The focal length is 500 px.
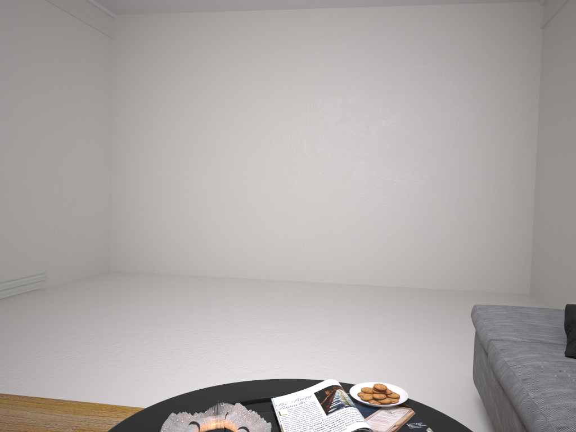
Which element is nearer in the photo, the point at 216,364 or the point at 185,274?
the point at 216,364

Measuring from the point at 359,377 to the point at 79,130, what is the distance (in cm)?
442

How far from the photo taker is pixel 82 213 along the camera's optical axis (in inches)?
226

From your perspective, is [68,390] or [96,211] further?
[96,211]

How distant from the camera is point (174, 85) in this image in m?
6.13

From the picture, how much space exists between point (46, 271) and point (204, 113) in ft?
8.24

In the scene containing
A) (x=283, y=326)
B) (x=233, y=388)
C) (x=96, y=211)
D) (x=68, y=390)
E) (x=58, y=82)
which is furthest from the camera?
(x=96, y=211)

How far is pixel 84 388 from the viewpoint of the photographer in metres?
2.59

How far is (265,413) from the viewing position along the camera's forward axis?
4.42 ft

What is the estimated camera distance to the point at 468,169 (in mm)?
5619

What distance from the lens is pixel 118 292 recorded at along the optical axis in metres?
5.05

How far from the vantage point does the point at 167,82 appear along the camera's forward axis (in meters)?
6.15

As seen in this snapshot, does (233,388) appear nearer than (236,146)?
Yes

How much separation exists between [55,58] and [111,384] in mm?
3925

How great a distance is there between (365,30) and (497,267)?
122 inches

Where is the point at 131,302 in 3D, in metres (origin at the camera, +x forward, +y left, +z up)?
(4.61, 1.63, -0.79)

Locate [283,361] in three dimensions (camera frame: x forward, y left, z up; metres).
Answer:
(3.10, 0.15, -0.90)

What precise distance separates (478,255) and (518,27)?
2.55m

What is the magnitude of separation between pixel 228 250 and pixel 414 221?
2.26 m

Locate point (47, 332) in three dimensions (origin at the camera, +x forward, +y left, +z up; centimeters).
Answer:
(358, 187, -83)

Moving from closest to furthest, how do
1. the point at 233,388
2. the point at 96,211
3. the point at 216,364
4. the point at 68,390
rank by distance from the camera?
the point at 233,388 → the point at 68,390 → the point at 216,364 → the point at 96,211

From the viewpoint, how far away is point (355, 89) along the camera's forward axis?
5.78m

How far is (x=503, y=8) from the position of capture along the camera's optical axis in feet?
18.0
